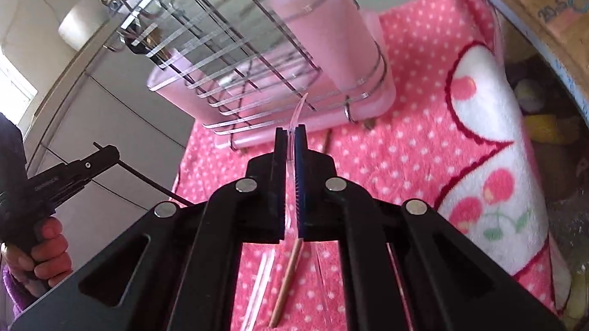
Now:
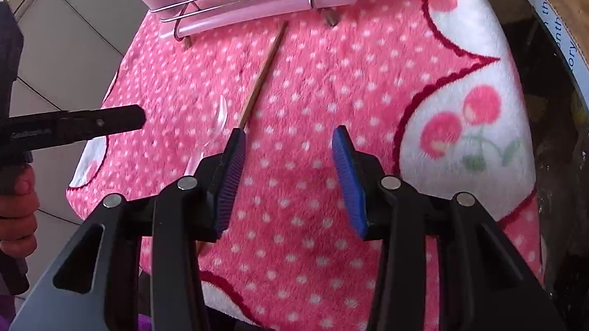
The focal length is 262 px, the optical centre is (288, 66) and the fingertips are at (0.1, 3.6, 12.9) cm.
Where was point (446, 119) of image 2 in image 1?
[469, 202]
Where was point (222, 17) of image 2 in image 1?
[273, 132]
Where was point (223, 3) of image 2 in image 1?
[272, 120]
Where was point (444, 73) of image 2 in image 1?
[466, 163]
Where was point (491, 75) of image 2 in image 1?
[506, 158]
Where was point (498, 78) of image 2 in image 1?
[512, 159]
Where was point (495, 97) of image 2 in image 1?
[509, 177]
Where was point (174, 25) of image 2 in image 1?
[229, 138]
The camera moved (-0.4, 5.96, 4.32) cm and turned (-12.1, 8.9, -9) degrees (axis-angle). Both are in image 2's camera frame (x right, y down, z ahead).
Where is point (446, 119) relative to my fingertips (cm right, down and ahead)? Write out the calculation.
Same point in image 1: (469, 202)
Lens distortion: too large to triangulate
Depth by eye ≈ 15.5 cm
Right of the camera ≈ 11.0 cm
Down from the camera ≈ 3.7 cm
Offset = (right, down, depth) - fingertips = (11.0, 3.7, 15.5) - (0.1, 3.6, 12.9) = (10.9, 0.1, 2.6) cm
Between the fingers? no
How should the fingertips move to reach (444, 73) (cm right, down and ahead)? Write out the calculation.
Same point in image 1: (466, 163)
Lens distortion: too large to triangulate
Depth by eye ≈ 17.3 cm
Right of the camera ≈ 11.8 cm
Down from the camera ≈ 0.6 cm
Offset = (right, down, depth) - fingertips = (11.8, 0.6, 17.3) - (0.1, 3.6, 12.9) = (11.7, -3.0, 4.4) cm
Between the fingers? no
